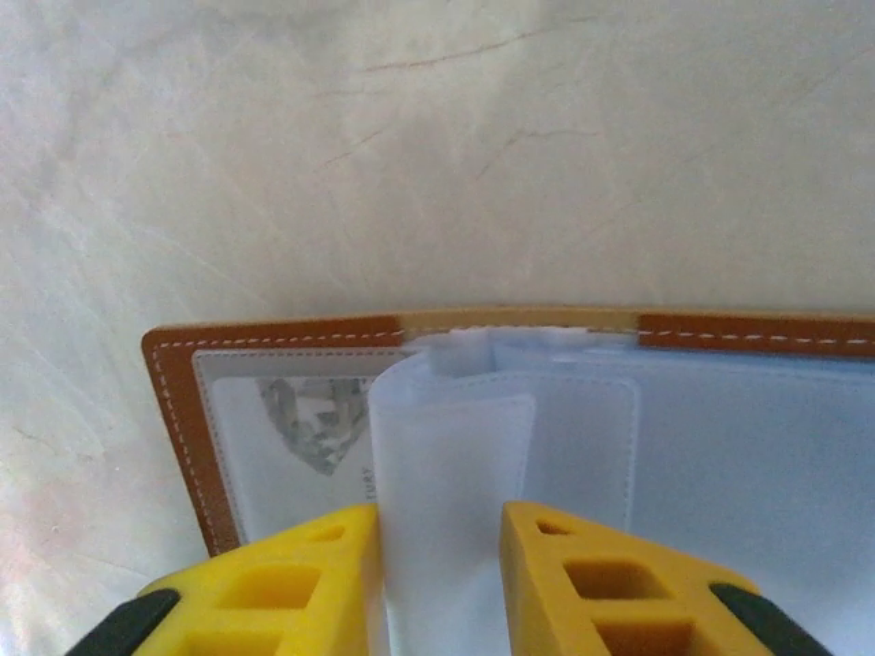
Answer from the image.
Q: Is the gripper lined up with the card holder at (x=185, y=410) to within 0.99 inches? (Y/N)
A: N.
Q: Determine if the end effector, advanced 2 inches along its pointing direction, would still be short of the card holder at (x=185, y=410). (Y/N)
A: N.
